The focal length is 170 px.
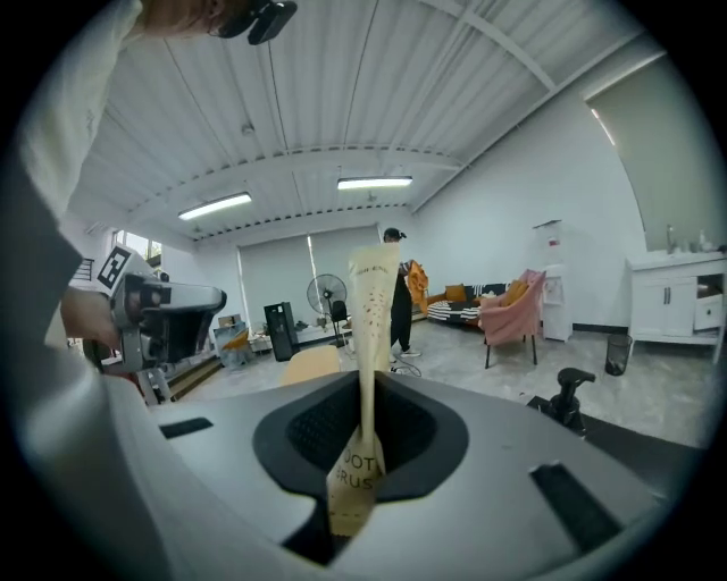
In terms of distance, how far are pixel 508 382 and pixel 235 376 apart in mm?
3733

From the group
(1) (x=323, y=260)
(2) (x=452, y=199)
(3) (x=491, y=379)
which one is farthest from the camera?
(1) (x=323, y=260)

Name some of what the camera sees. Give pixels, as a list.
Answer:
- thin paper toothbrush pack (370, 330)

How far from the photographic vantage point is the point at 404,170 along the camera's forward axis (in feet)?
9.032

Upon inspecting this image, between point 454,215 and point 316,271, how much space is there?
3342 millimetres

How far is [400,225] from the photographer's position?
4383 millimetres

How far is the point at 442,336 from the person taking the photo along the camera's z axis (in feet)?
8.741

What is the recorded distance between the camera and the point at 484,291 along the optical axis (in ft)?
8.910

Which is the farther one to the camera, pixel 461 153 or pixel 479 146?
pixel 461 153

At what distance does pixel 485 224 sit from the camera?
2471mm

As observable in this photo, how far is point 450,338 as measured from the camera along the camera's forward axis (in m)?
2.473

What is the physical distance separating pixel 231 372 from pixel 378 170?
4.400 metres

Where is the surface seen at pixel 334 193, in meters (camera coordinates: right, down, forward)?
(-0.583, -1.840, 3.147)

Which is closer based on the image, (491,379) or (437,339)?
(491,379)

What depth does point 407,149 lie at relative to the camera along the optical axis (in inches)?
85.38

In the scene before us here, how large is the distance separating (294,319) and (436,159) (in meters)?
4.318

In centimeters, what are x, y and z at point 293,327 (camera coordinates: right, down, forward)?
(-139.7, 83.8, 321.3)

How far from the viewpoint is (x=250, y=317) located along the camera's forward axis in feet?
11.877
